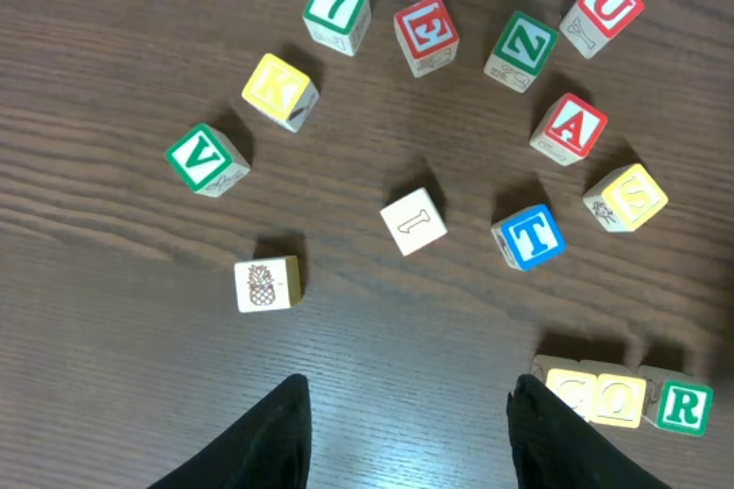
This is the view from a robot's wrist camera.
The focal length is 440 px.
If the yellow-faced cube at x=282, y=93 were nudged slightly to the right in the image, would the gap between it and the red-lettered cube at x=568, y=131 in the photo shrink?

yes

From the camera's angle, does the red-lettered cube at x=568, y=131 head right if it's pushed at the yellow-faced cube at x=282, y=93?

no

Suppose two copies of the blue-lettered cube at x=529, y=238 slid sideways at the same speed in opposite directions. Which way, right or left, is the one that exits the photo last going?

left

